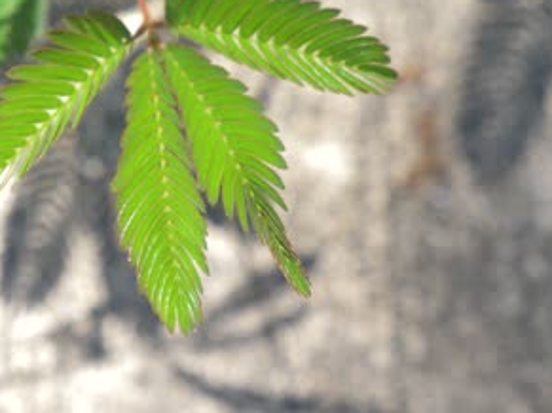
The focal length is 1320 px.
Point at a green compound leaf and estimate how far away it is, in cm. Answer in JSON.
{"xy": [160, 199], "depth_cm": 21.5}
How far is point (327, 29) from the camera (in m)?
0.224
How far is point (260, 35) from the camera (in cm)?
22.8
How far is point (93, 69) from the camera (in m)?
0.226
